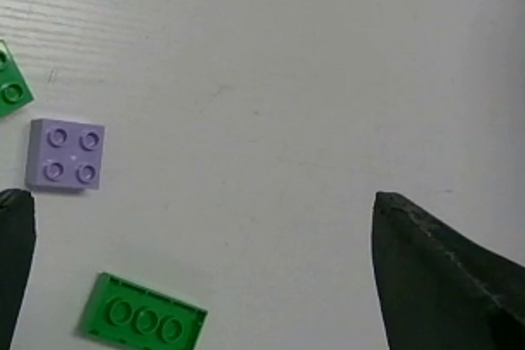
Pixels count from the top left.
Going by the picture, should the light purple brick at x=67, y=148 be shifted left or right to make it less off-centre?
Right
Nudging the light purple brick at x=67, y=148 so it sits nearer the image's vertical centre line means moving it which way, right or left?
Right
